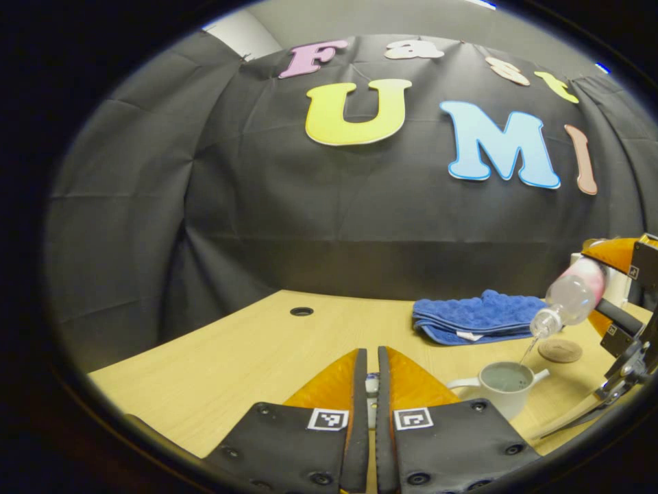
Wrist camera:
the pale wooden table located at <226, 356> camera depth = 27.9 centimetres.
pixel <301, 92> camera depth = 59.4 centimetres.
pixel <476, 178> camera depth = 47.3 centimetres.
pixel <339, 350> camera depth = 32.5 centimetres.
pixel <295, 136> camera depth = 59.0 centimetres.
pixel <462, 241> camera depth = 50.0 centimetres.
